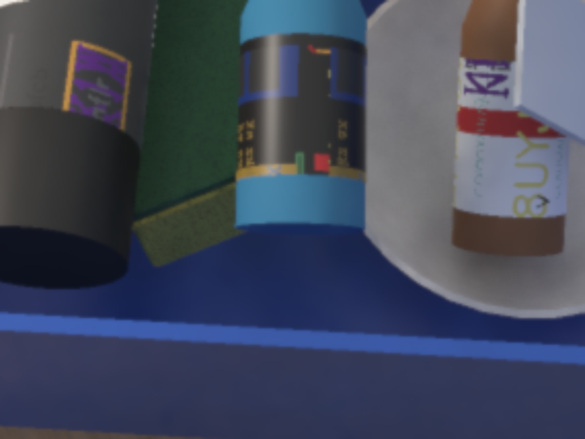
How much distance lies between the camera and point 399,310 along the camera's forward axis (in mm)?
530

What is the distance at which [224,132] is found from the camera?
17.98 inches

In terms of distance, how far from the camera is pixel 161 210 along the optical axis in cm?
44.9

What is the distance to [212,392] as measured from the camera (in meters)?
0.425

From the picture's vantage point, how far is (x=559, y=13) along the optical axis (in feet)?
1.573
